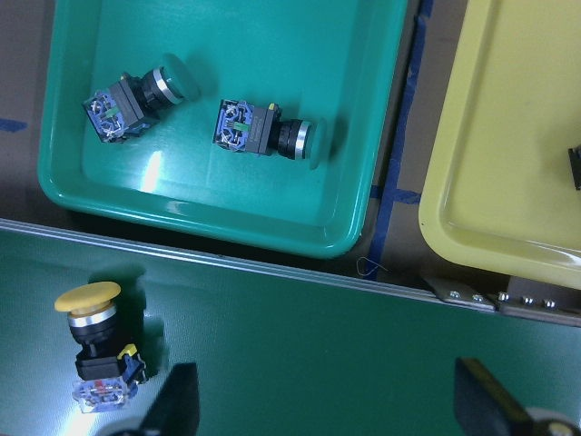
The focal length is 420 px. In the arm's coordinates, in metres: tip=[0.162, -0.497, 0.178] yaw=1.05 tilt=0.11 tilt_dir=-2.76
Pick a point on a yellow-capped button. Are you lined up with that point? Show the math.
Yellow-capped button: pixel (83, 300)
Going straight down, the gripper lands at: (326, 300)
Gap right in the image ≈ -0.146 m
Gap up in the image ≈ 0.007 m
Image right, in the arm's axes = (cos(yaw), sin(yaw)) = (cos(1.05), sin(1.05)) = (0.498, 0.867)
Image up, in the arm's axes = (-sin(yaw), cos(yaw)) = (-0.867, 0.498)
Move = gap right × image right + gap up × image up = -0.146 × (0.498, 0.867) + 0.007 × (-0.867, 0.498) = (-0.079, -0.123) m
New position = tip + move = (0.162, -0.497) + (-0.079, -0.123) = (0.083, -0.620) m
Length of the move = √((-0.079)² + (-0.123)²) = 0.146 m
Lined up (within 0.02 m)? 0.146 ≥ 0.02, so no
